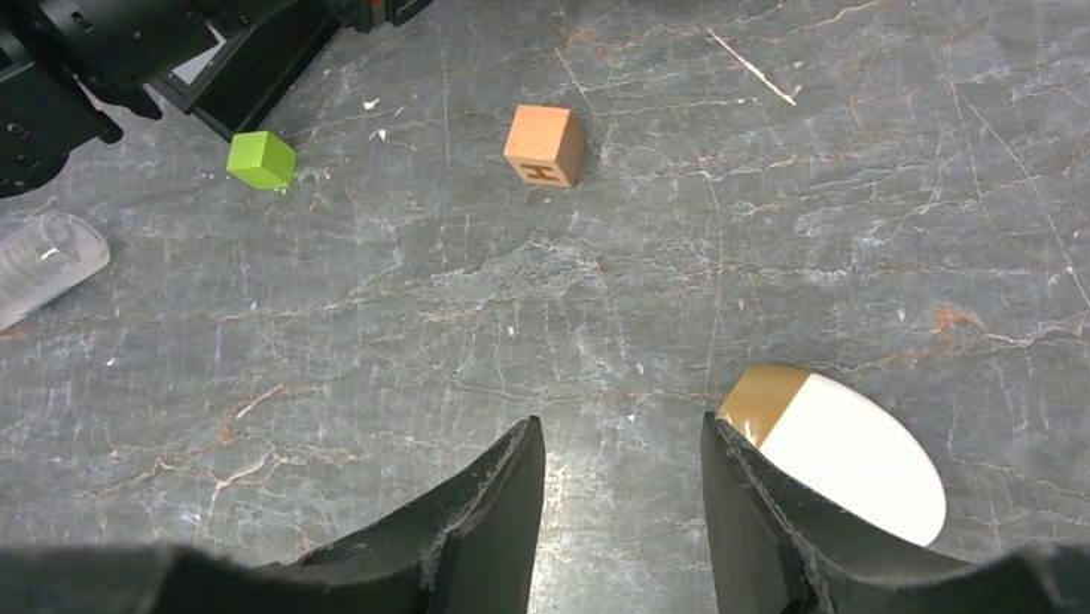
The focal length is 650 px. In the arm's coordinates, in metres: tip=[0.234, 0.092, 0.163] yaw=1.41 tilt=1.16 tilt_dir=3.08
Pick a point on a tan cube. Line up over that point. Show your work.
Tan cube: at (545, 145)
Spot straight below the gripper: (705, 481)
Offset right in the image ≈ -0.070 m
Offset up in the image ≈ 0.166 m
Image right, in the arm's axes = (cos(yaw), sin(yaw)) = (cos(1.41), sin(1.41)) = (0.160, 0.987)
Image up, in the arm's axes = (-sin(yaw), cos(yaw)) = (-0.987, 0.160)
Move = offset right × image right + offset up × image up = -0.070 × (0.160, 0.987) + 0.166 × (-0.987, 0.160) = (-0.175, -0.043) m
Target = tip + move = (0.234, 0.092) + (-0.175, -0.043) = (0.059, 0.049) m
Length of the move = √((-0.175)² + (-0.043)²) = 0.180 m
Lined up before moving (within 0.02 m)? 0.180 ≥ 0.02, so no
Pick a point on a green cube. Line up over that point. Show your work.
Green cube: at (261, 155)
Spot straight below the gripper: (705, 481)
Offset right in the image ≈ -0.251 m
Offset up in the image ≈ 0.191 m
Image right, in the arm's axes = (cos(yaw), sin(yaw)) = (cos(1.41), sin(1.41)) = (0.160, 0.987)
Image up, in the arm's axes = (-sin(yaw), cos(yaw)) = (-0.987, 0.160)
Move = offset right × image right + offset up × image up = -0.251 × (0.160, 0.987) + 0.191 × (-0.987, 0.160) = (-0.229, -0.217) m
Target = tip + move = (0.234, 0.092) + (-0.229, -0.217) = (0.005, -0.125) m
Length of the move = √((-0.229)² + (-0.217)²) = 0.315 m
Lined up before moving (within 0.02 m)? 0.315 ≥ 0.02, so no
